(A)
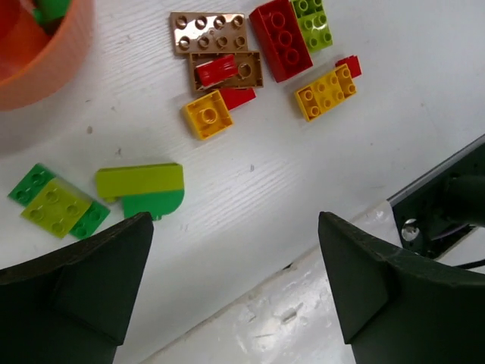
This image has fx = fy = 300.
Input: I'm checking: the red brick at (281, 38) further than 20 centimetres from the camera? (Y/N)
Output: Y.
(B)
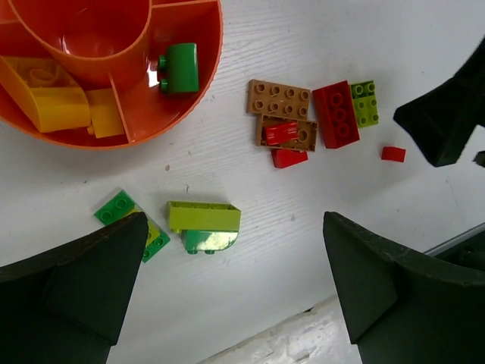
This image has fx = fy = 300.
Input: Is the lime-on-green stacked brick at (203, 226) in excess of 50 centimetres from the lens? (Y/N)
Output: N.
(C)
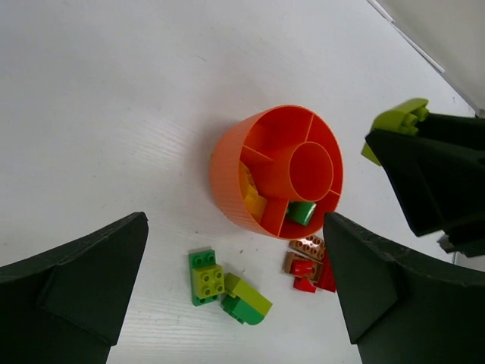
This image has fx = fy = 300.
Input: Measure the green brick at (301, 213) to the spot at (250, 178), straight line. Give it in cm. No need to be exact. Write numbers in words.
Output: Eight centimetres.
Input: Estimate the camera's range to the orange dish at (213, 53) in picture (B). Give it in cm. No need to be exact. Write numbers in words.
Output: Nineteen centimetres.
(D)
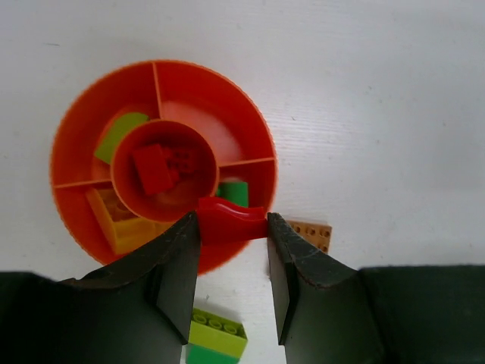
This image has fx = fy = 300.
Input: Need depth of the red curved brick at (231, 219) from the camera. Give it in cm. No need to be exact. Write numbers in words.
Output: Fourteen centimetres.
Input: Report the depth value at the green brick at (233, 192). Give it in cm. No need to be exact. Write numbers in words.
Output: Twenty-three centimetres.
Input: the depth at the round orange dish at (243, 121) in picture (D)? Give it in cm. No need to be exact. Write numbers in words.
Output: Twenty-four centimetres.
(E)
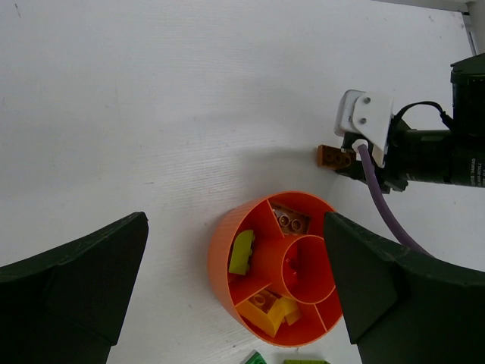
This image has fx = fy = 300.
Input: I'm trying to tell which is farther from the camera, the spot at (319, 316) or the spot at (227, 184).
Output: The spot at (227, 184).
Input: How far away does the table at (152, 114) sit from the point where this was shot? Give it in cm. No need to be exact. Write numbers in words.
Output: Thirty-five centimetres.
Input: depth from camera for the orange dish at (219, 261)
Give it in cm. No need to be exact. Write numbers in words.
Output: Twenty-eight centimetres.
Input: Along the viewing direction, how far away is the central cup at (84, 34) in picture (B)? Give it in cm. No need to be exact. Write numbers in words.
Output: Twenty-two centimetres.
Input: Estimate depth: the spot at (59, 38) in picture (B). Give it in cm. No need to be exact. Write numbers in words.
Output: Twenty-one centimetres.
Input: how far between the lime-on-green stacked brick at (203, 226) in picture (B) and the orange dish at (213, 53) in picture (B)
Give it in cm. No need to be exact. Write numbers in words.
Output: Fourteen centimetres.
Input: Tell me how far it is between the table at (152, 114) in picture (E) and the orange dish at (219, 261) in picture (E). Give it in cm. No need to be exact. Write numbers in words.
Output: Nineteen centimetres.
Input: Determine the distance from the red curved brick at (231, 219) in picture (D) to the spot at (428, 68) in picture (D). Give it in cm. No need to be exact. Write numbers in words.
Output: Thirty-three centimetres.
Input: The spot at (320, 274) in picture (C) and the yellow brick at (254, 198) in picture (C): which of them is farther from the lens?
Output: The spot at (320, 274) in picture (C).
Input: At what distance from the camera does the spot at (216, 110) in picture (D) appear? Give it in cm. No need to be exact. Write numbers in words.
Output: Twenty-six centimetres.
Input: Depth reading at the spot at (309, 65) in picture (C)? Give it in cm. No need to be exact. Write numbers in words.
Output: Forty-six centimetres.
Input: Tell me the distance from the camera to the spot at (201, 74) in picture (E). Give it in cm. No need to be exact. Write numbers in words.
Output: Thirty-eight centimetres.
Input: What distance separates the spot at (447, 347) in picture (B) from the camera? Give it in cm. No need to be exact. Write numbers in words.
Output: Six centimetres.
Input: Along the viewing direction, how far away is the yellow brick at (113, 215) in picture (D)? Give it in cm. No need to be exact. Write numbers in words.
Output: Twenty-one centimetres.
